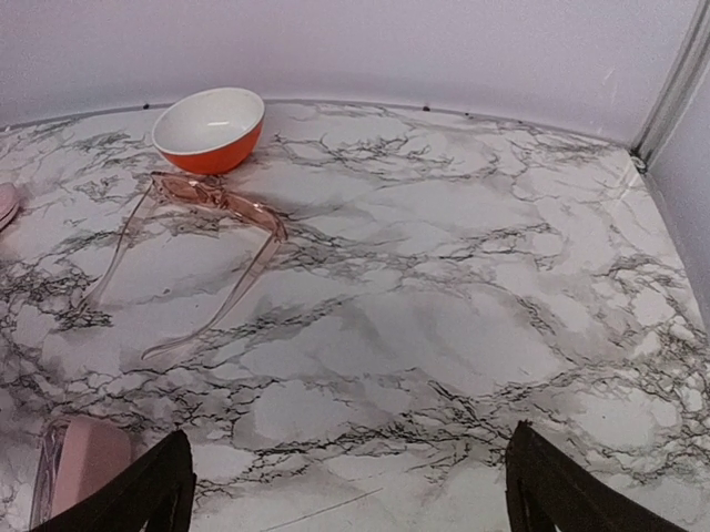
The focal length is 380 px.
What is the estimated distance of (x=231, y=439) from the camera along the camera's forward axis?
228 mm

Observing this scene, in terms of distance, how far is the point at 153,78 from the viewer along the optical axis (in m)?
0.462

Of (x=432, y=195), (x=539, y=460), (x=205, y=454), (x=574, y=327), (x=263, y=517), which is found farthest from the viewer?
(x=432, y=195)

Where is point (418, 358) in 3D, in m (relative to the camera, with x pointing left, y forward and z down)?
(-0.052, 0.262, 0.067)

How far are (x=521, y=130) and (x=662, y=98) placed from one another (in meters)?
0.238

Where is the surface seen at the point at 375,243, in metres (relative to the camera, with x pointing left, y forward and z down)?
(-0.025, 0.322, -0.017)

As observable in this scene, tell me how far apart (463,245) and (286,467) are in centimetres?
22.5

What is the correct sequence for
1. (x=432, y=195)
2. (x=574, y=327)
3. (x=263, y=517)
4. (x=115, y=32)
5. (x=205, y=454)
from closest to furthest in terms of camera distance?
(x=263, y=517)
(x=205, y=454)
(x=574, y=327)
(x=432, y=195)
(x=115, y=32)

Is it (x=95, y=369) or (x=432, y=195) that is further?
(x=432, y=195)

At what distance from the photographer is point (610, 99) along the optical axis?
404 millimetres

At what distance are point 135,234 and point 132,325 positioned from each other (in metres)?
0.100

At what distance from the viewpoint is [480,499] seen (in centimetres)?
20.3

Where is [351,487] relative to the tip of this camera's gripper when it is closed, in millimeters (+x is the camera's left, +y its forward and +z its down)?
(-2, 118, 88)

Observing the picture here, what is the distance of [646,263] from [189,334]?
432 millimetres

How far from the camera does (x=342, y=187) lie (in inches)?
14.20

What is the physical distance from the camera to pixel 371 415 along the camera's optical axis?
0.239 metres

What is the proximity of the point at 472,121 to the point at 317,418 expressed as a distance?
38.0 centimetres

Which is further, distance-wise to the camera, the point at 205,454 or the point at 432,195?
the point at 432,195

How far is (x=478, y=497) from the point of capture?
0.204 meters

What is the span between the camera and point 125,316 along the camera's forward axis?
0.920 feet

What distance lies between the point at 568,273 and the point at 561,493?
289 mm

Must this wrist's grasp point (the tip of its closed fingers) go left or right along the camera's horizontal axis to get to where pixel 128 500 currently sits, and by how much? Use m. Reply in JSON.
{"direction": "left", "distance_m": 0.046}

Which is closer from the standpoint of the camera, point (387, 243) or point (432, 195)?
point (387, 243)

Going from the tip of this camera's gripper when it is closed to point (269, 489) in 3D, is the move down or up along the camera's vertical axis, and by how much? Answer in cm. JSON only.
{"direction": "down", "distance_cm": 9.1}

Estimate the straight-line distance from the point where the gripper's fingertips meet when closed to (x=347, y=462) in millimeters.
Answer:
148

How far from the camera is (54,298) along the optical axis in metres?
0.288

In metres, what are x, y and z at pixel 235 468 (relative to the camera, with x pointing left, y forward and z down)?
(0.071, 0.217, 0.133)
